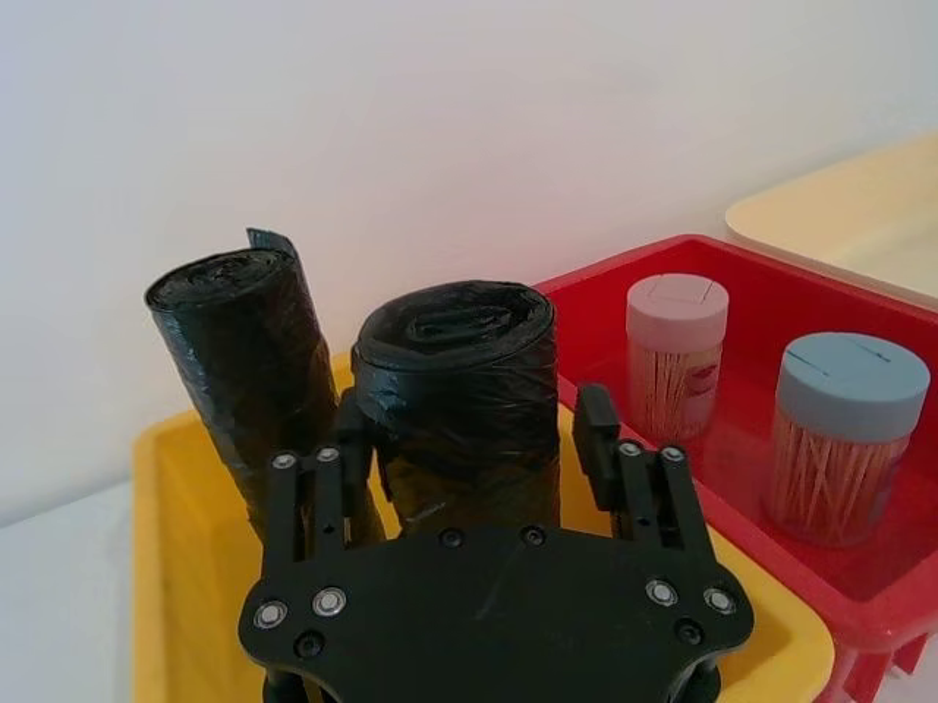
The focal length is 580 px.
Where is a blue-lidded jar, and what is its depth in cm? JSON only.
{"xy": [849, 440], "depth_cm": 22.9}
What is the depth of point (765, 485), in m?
0.288
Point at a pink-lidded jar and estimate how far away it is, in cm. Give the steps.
Pixel: (674, 359)
Edge pixels: (628, 354), (720, 362)
Size in pixels = √((720 - 628)² + (362 - 354)²) = 92 px
Real size ≈ 4.9 cm
Distance = focal length × real size / size in pixels = 580 × 4.9 / 92 = 30.9 cm
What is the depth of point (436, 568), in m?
0.111
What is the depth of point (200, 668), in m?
0.225
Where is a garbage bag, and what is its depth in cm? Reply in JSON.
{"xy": [458, 382], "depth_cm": 14.7}
